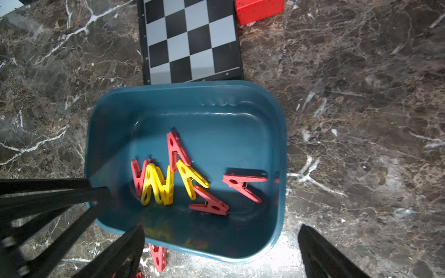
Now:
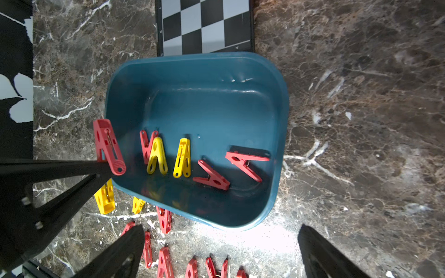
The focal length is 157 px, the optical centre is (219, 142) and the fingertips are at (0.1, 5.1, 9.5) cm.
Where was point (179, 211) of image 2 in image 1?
[178, 247]
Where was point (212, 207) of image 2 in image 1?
[213, 236]
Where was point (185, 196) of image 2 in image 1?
[182, 227]
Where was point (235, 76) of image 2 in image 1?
[228, 101]
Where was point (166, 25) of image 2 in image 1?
[153, 52]
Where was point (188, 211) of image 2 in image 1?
[188, 245]
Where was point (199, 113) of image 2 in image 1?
[192, 137]
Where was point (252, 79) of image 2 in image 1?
[244, 103]
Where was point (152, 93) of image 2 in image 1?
[139, 120]
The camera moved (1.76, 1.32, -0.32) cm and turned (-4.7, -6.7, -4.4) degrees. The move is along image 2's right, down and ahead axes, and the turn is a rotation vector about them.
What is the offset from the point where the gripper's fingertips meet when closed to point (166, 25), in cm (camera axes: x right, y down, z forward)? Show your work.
In image 1: (153, 52)
Lens distortion: small
Corrected for the turn = (153, 52) rotated by (4.7, 6.7, 4.4) degrees = (178, 34)
Disparity in x = 178 − 166 = 12 px
Pixels from centre = 178 − 219 = -41 px
Depth = (focal length × move right − pixels from centre × move ahead) ÷ disparity = (157 × 1.76 − (-41) × (-0.32)) ÷ 12 = (276.32 − 13.12) ÷ 12 = 263.2 ÷ 12 = 21.9 cm
Right of the camera ≈ -7.4 cm
Down from the camera ≈ -15.4 cm
Offset = (right, down, depth) − fingertips = (-7.4, -15.4, 21.9) − (0.1, 5.1, 9.5) = (-7.5, -20.5, 12.4) cm
Is that point where the fingertips would close? no
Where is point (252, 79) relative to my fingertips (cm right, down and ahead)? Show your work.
In image 1: (244, 103)
Lens distortion: small, but non-square pixels can throw off triangulation
Depth by eye ≈ 18.8 cm
Right of the camera ≈ 4.0 cm
Down from the camera ≈ -7.0 cm
Offset = (right, down, depth) − fingertips = (4.0, -7.0, 18.8) − (0.1, 5.1, 9.5) = (3.9, -12.1, 9.3) cm
Is that point where the fingertips would close? no
